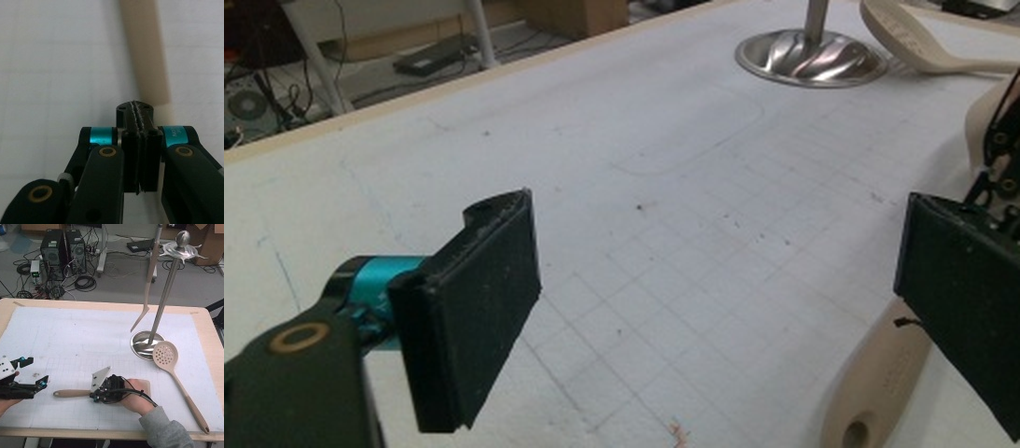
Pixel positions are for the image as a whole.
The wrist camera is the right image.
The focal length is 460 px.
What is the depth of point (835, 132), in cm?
34.7
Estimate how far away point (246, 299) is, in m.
0.23
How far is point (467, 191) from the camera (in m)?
0.30
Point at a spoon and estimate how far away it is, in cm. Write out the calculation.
Position in the image: (921, 41)
Opposite edges: (859, 12), (985, 73)
Size in pixels = √((985 - 859)² + (73 - 12)²) = 140 px
Real size ≈ 13.2 cm
Distance = focal length × real size / size in pixels = 460 × 13.2 / 140 = 43.4 cm
